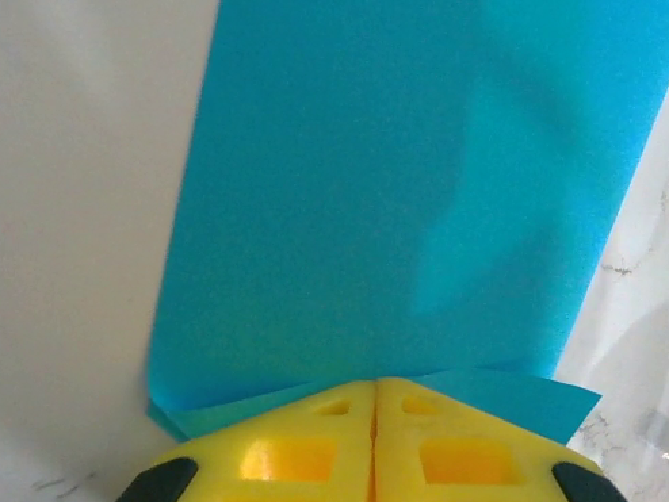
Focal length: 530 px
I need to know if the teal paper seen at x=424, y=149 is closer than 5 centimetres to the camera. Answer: No.
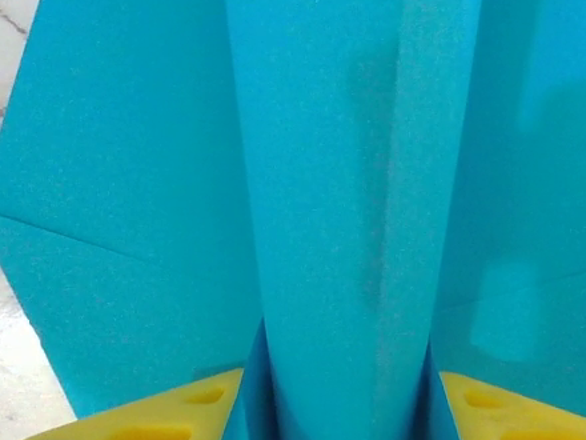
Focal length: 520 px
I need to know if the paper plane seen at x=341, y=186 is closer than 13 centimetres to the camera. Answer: Yes.
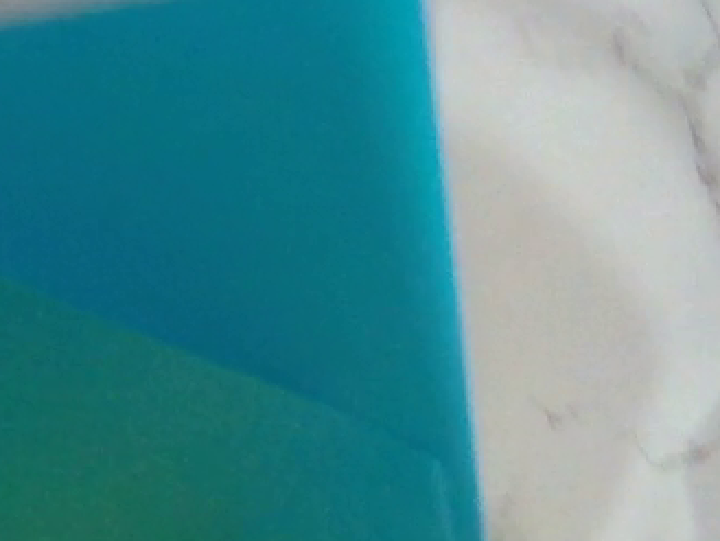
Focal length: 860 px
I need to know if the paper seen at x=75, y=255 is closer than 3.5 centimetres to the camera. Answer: No.
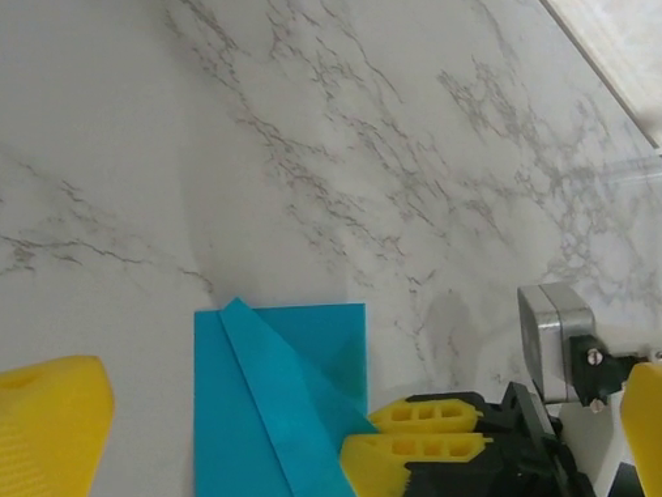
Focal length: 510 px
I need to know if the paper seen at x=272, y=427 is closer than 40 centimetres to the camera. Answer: Yes.
